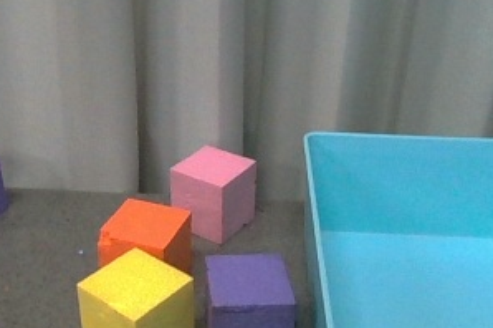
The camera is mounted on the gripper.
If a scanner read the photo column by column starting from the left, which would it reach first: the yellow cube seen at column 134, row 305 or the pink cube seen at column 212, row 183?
The yellow cube.
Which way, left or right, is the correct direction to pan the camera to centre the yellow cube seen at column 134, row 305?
Left.
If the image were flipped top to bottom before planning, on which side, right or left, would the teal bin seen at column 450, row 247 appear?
Right.
